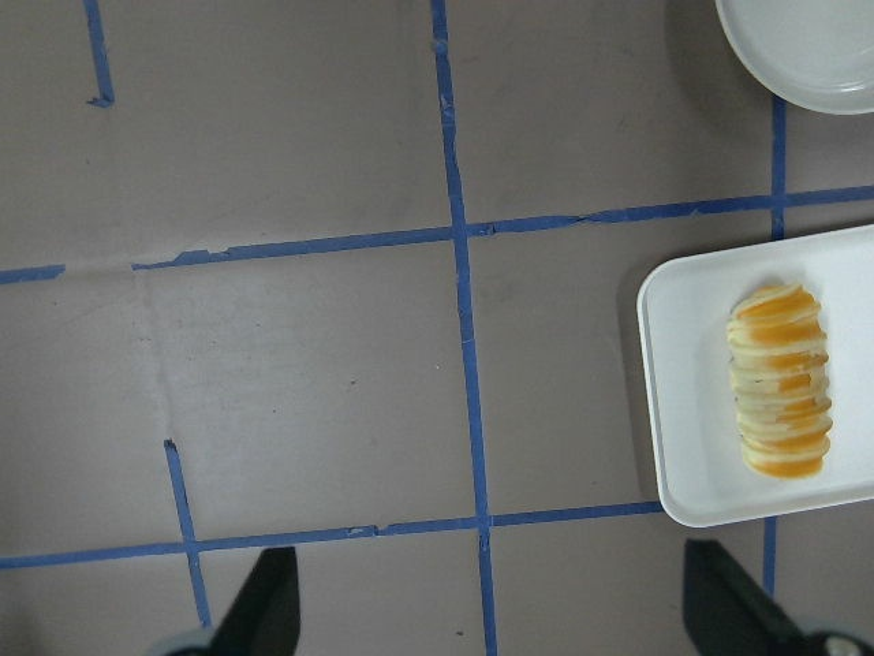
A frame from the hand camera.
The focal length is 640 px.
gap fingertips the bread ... 0.37 metres.
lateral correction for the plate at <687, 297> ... Right.
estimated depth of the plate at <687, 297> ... 0.48 metres.
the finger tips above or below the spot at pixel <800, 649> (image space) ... Above.
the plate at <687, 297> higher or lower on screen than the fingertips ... Higher.
